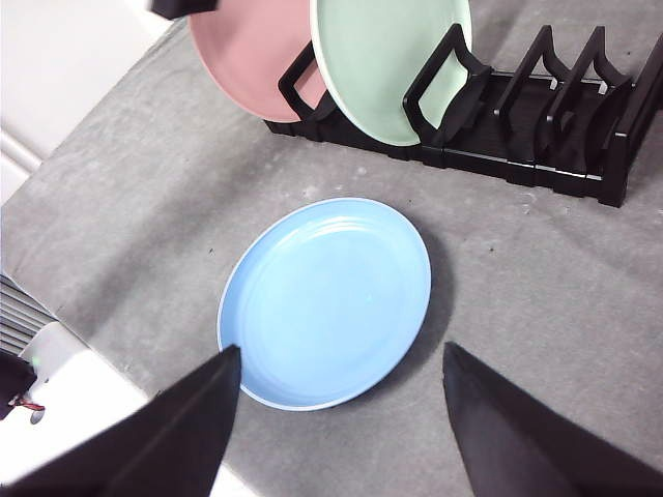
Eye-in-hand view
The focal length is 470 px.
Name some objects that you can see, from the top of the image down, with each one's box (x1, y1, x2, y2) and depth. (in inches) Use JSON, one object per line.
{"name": "light green plate", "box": [311, 0, 471, 146], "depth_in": 16.4}
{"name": "pink plate", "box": [190, 0, 325, 122], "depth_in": 20.5}
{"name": "black dish rack", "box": [152, 0, 663, 207], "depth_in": 15.5}
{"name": "light blue plate", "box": [219, 198, 431, 411], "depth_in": 16.3}

